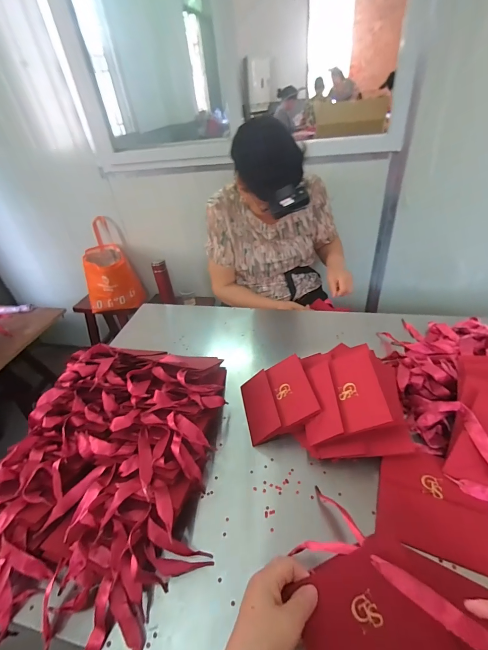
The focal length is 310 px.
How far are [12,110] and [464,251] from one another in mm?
2066

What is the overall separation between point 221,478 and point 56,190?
1.751 meters

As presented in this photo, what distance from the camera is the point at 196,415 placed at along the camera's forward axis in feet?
1.720

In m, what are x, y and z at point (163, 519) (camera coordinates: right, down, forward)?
(-0.109, 0.263, 0.414)

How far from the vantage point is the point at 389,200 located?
45.23 inches

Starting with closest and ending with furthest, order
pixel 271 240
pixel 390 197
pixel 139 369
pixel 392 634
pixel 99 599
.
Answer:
pixel 392 634 → pixel 99 599 → pixel 139 369 → pixel 271 240 → pixel 390 197

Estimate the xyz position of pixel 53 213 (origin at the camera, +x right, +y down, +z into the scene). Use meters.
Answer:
(-1.053, -0.615, 1.697)

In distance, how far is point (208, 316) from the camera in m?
0.853

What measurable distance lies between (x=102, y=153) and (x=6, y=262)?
103.8 cm

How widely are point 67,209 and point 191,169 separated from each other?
2.648 ft

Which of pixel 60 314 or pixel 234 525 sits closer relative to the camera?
pixel 234 525

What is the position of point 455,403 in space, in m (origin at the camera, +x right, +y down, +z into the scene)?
(0.340, 0.127, 0.492)

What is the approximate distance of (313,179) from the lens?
990 mm

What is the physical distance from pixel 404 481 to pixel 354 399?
0.138 m

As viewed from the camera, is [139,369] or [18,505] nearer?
[18,505]

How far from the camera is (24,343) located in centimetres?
140.3

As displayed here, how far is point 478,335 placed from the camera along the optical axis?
63.5 cm

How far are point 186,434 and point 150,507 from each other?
4.34 inches

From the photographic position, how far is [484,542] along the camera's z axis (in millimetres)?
396

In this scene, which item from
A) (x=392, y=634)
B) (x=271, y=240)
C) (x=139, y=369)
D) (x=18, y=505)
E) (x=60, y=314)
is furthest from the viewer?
(x=60, y=314)

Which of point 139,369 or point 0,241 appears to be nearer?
point 139,369

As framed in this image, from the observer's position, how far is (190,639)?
363 millimetres

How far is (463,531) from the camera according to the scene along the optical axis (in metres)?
0.408
